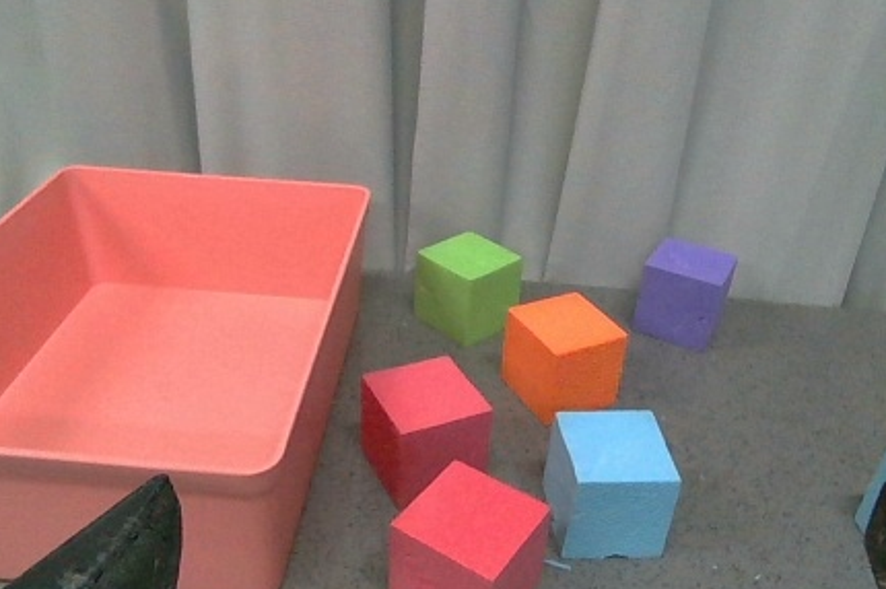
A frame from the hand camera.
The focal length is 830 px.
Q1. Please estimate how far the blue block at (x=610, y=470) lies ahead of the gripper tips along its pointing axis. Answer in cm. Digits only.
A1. 27.1

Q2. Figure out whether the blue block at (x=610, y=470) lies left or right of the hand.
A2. right

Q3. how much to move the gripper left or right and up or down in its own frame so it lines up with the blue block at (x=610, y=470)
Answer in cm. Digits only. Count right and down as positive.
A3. (8.1, 20.4)

